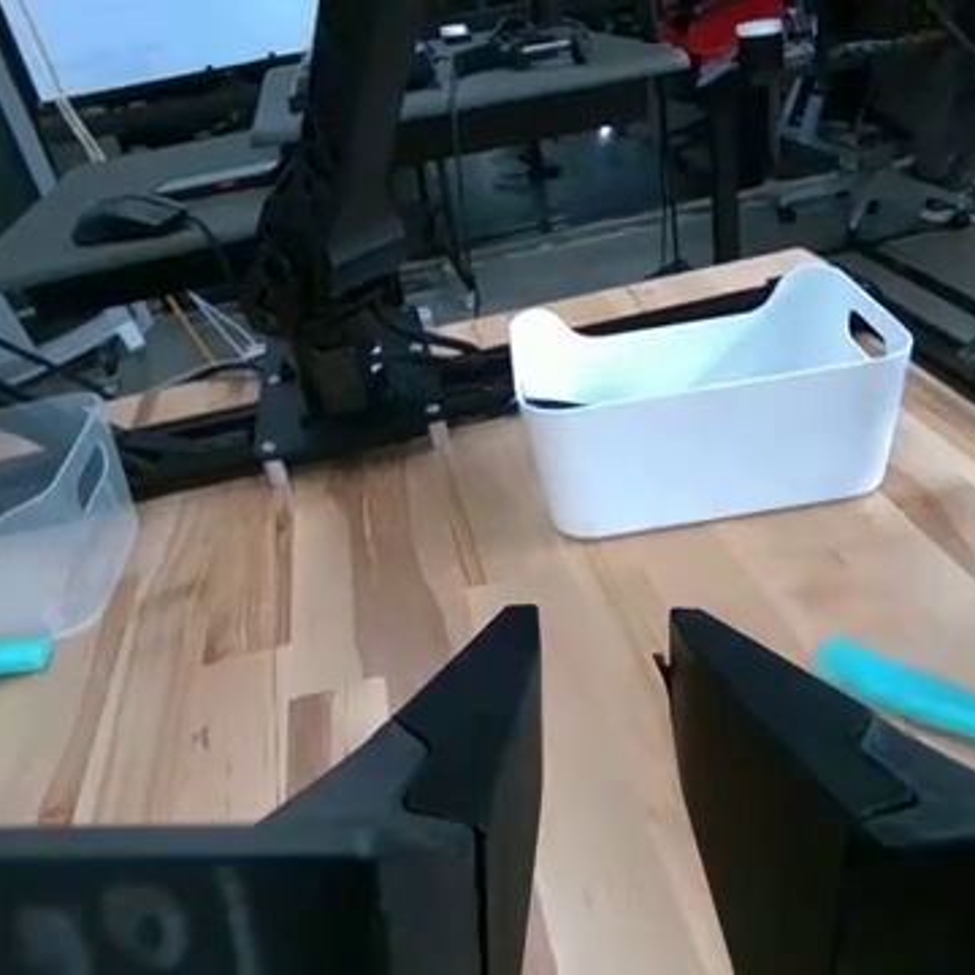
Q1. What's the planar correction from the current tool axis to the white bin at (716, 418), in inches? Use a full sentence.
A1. The alignment correction needed for the white bin at (716, 418) in the gripper frame is 3.0 inches to the right and 2.4 inches down.

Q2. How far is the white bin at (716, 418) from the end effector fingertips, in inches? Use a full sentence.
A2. Right now, the white bin at (716, 418) is 12.8 inches from the gripper tips.

